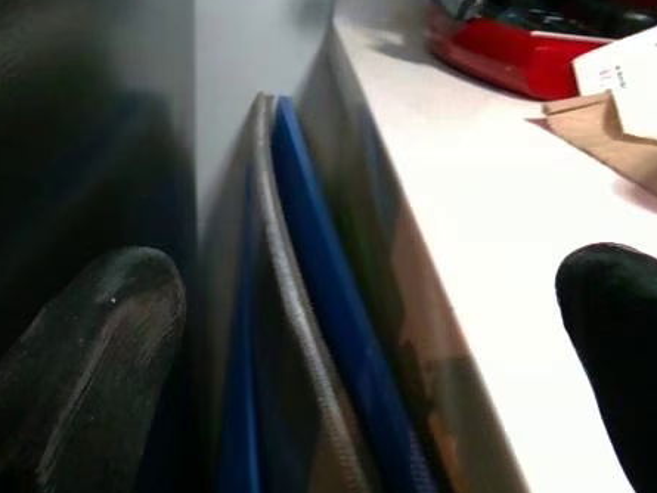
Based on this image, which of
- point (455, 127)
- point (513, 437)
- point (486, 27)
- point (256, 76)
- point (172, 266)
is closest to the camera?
point (172, 266)

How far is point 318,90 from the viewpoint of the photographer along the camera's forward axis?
0.647 metres

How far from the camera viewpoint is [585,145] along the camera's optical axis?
331 millimetres

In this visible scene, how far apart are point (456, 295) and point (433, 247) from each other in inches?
1.17

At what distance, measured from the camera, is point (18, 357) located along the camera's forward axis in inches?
2.72

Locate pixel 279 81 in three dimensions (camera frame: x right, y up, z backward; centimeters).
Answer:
(-5.3, 17.9, -64.7)

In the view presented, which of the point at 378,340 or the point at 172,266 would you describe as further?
the point at 378,340

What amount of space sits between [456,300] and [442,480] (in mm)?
54

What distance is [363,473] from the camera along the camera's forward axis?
220 millimetres

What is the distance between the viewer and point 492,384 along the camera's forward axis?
0.162 metres

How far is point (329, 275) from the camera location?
34.2 cm

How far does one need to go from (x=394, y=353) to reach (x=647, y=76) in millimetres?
284

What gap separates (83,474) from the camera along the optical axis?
0.214ft

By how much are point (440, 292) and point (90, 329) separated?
0.471 feet

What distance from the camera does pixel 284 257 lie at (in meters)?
0.359

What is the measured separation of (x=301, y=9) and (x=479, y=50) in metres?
0.252

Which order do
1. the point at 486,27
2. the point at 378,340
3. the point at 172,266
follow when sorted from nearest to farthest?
the point at 172,266, the point at 378,340, the point at 486,27

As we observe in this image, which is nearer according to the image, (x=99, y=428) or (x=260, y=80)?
(x=99, y=428)

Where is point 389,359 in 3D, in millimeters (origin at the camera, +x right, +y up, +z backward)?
(26, -47, -255)

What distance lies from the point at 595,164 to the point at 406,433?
0.605 feet

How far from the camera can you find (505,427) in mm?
150

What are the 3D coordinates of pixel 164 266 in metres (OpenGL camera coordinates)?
(-0.026, -0.003, -0.097)

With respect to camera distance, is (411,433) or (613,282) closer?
(613,282)
